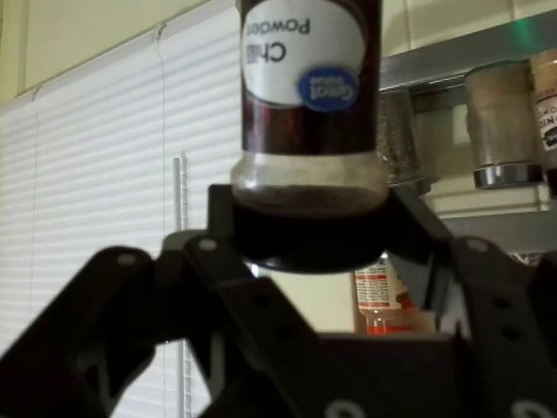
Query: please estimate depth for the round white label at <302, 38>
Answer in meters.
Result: 0.138 meters.
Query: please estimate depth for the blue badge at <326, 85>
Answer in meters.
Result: 0.138 meters.
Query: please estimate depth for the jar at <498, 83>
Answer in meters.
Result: 0.362 meters.
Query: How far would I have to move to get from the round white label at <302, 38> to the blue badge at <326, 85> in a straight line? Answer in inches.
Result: 0.5 inches.
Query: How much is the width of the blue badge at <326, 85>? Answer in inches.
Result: 0.5 inches.
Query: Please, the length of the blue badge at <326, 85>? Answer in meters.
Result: 0.017 meters.
